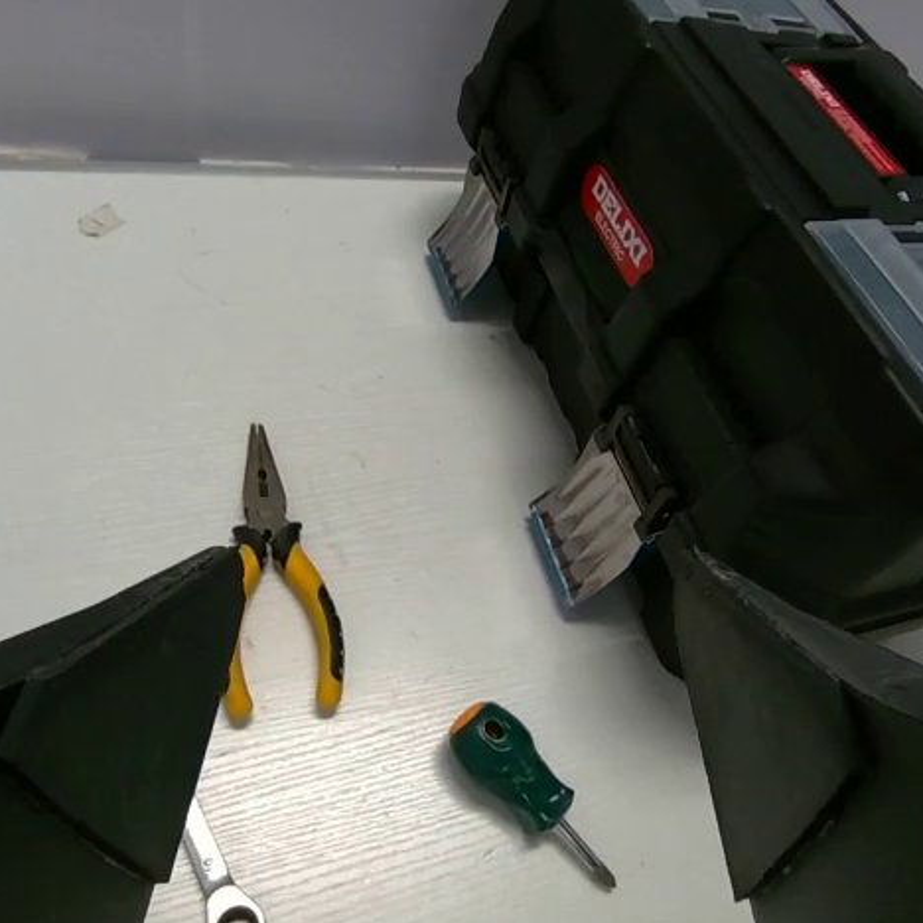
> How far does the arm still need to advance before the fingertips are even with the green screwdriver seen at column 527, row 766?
around 35 millimeters
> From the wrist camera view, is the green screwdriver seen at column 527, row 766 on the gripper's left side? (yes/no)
no
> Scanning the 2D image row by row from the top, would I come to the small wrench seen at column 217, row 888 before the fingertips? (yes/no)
no
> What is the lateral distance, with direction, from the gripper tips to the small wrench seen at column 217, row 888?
left by 99 millimeters
